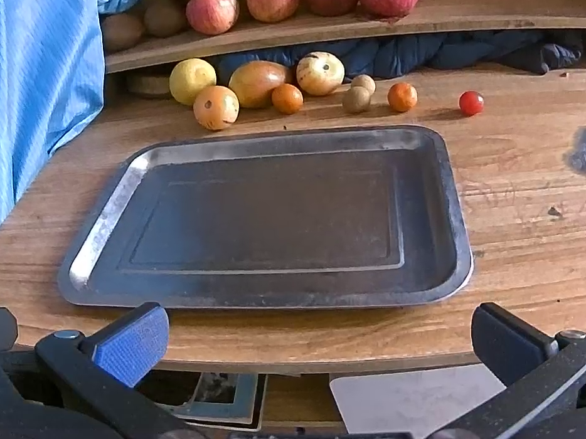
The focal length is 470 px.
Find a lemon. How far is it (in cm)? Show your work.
Position in the image: (190, 77)
Edges: (172, 95), (208, 63)
Apparent span = sqrt((208 - 172)**2 + (95 - 63)**2) = 48 px
Real span ~ 5.5 cm
Depth = focal length * real span / apparent span = 470 * 5.5 / 48 = 53.9 cm
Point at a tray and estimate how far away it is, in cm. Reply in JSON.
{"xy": [312, 218], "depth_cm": 35.1}
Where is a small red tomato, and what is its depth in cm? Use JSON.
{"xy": [472, 102], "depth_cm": 42.7}
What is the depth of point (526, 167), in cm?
36.4
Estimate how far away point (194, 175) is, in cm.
41.5
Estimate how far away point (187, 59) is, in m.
0.508
